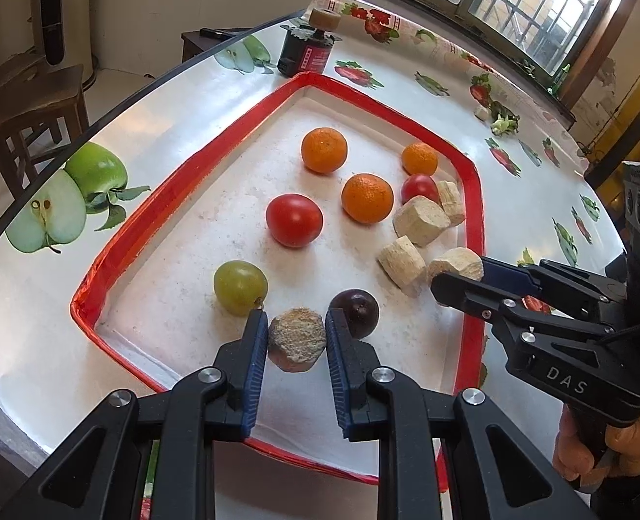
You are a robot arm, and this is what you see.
The dark red-labelled canister at (x=305, y=49) from the tan round chunk at (x=297, y=342), distance (mm)?
Answer:
Around 314 millimetres.
Taking the green grape at (x=240, y=287) as the reference, how far behind it is the surface at (x=384, y=151) in depth (mm)?
Answer:
Around 140 millimetres.
Please tell me whether the surface at (x=441, y=65) or the tan round chunk at (x=297, y=342) is farther from the camera.
Answer:
The surface at (x=441, y=65).
What is the distance between the dark plum at (x=355, y=312) and the surface at (x=441, y=65), measured point to point (mm)?
Answer:
Around 620 millimetres.
As seen in the photo, which lies farther from the camera: the dark plum at (x=355, y=312) or the dark red-labelled canister at (x=305, y=49)?
Answer:
The dark red-labelled canister.
How big is the depth gap between the surface at (x=533, y=106) and the red-rimmed tray at (x=193, y=164) (mm)?
Answer:
Around 369 millimetres.
Need depth of the surface at (x=225, y=135) from the camera. In mm, please.
Answer:
Around 181 millimetres.
